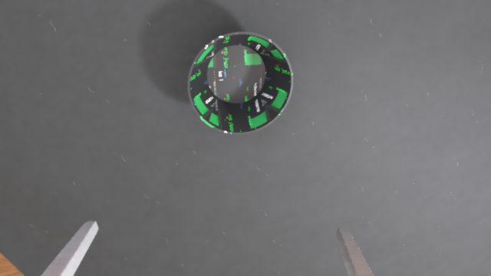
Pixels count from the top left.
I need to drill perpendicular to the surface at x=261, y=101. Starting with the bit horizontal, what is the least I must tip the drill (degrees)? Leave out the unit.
24
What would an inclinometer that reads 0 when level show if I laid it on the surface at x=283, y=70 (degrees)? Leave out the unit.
67
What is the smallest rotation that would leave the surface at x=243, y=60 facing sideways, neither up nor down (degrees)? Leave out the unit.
90
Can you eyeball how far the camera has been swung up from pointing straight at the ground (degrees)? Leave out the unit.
31
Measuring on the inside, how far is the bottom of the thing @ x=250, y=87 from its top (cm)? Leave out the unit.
4
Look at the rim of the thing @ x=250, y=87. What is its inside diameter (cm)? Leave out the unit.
11
